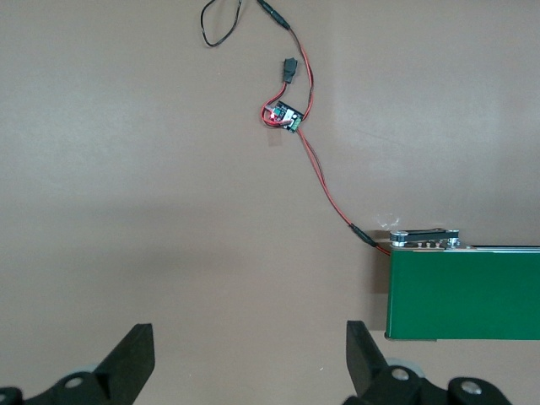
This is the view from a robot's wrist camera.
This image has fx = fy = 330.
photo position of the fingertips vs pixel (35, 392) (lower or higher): higher
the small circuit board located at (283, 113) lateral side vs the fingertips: right
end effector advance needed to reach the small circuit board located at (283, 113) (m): 0.394
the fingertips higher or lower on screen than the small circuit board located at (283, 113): lower
